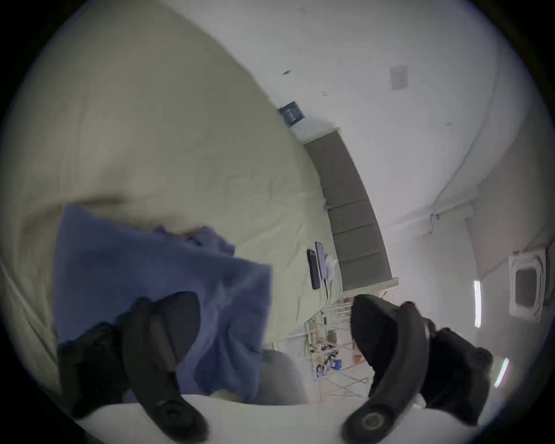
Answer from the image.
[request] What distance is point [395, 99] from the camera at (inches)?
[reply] 33.5
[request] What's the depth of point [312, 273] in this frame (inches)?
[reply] 21.4
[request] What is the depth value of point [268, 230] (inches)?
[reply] 14.9
